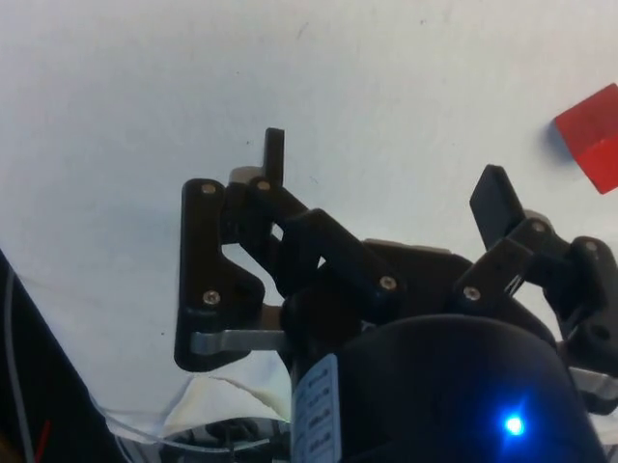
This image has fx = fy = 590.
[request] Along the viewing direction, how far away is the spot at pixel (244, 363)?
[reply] 68.6cm
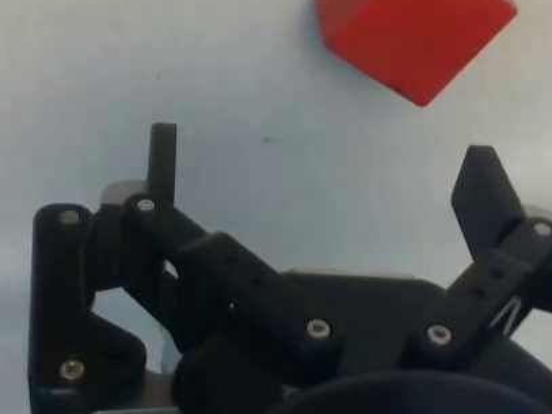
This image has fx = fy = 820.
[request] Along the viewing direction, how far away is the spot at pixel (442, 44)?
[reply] 31.0cm
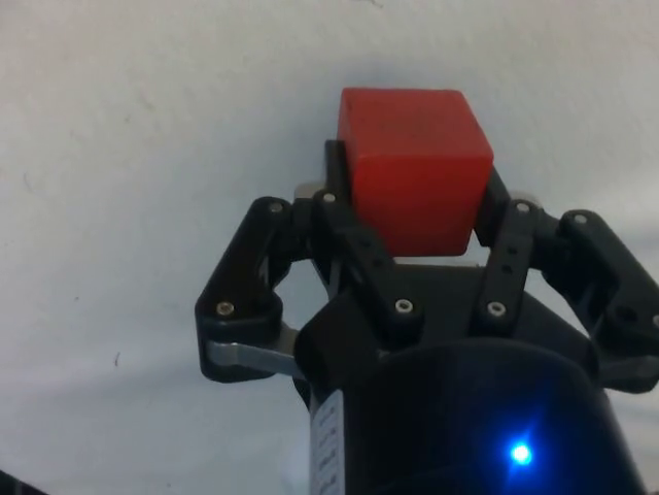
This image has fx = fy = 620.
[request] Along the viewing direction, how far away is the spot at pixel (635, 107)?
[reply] 35.6cm
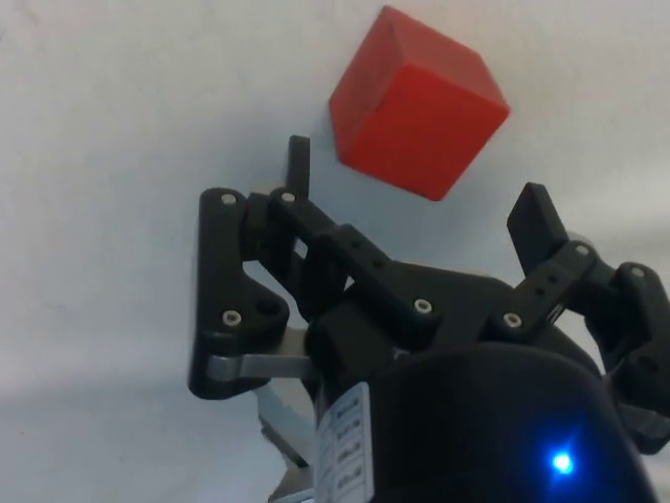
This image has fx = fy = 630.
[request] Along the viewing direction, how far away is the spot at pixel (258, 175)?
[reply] 31.1cm
